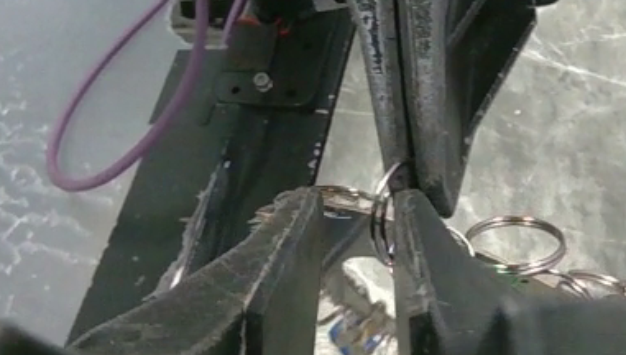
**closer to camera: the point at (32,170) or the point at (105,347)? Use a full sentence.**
For the point at (32,170) versus the point at (105,347), closer to the camera is the point at (105,347).

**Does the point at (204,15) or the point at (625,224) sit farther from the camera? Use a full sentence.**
Of the two, the point at (204,15) and the point at (625,224), the farther is the point at (204,15).

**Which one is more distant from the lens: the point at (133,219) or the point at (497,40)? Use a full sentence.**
Depth comparison of the point at (133,219) and the point at (497,40): the farther is the point at (133,219).

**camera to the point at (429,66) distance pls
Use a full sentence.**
The range from the camera to the point at (429,66) is 5.9 inches.

